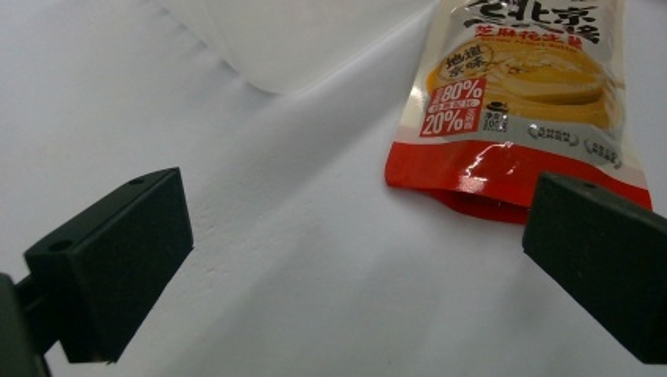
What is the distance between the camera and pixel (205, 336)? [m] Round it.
0.12 m

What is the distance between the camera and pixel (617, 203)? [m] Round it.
0.07 m

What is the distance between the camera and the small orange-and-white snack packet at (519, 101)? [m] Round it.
0.13 m

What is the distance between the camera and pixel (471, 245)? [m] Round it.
0.13 m

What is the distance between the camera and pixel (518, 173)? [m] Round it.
0.12 m

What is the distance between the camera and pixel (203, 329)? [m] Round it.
0.12 m

